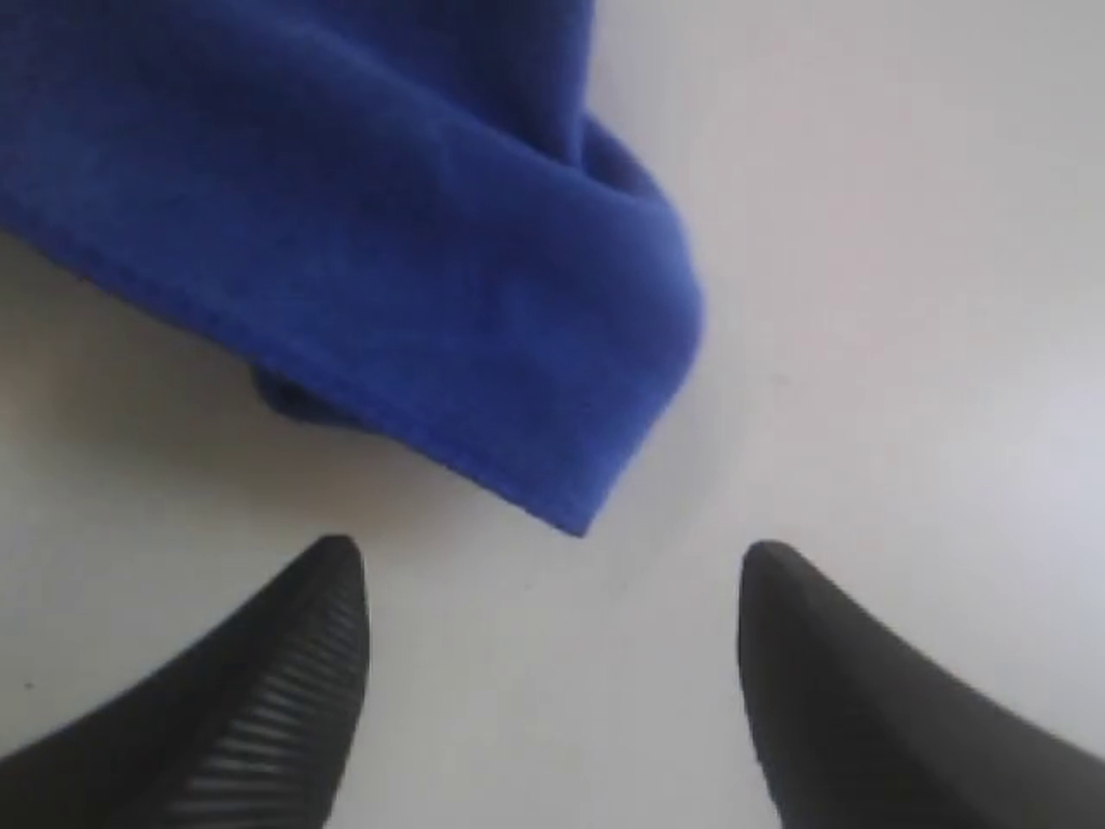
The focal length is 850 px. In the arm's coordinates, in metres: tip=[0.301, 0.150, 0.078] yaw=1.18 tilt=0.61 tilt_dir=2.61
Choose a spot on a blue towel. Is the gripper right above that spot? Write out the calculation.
Blue towel: at (370, 194)
Spot straight below the gripper: (521, 612)
Error right in the picture ≈ -0.036 m
Error up in the picture ≈ 0.088 m
Picture right, in the arm's axes = (cos(yaw), sin(yaw)) = (cos(1.18), sin(1.18)) = (0.381, 0.925)
Picture up, in the arm's axes = (-sin(yaw), cos(yaw)) = (-0.925, 0.381)
Move = error right × picture right + error up × picture up = -0.036 × (0.381, 0.925) + 0.088 × (-0.925, 0.381) = (-0.095, 0.000) m
New position = tip + move = (0.301, 0.150) + (-0.095, 0.000) = (0.206, 0.150) m
Length of the move = √((-0.095)² + 0.000²) = 0.095 m
Lined up (within 0.02 m)? 0.095 ≥ 0.02, so no
